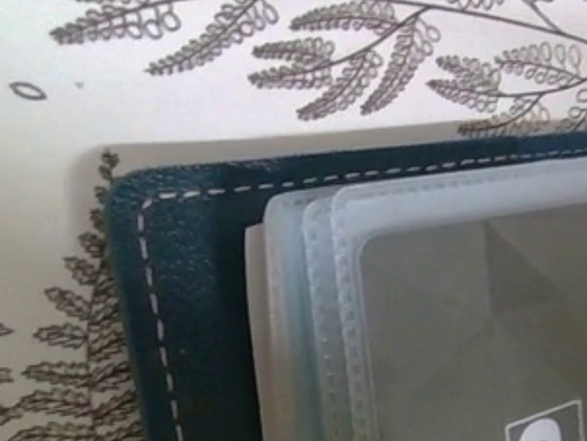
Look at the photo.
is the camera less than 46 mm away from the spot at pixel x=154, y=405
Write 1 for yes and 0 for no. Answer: 0
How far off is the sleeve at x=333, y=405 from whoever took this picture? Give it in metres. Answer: 0.087 m
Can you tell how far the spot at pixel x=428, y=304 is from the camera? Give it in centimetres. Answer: 9.2 cm
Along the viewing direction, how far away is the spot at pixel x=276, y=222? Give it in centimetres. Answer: 8.5 cm
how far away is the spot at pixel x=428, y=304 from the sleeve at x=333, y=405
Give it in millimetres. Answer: 17 mm
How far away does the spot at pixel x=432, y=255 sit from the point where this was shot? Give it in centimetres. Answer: 9.3 cm
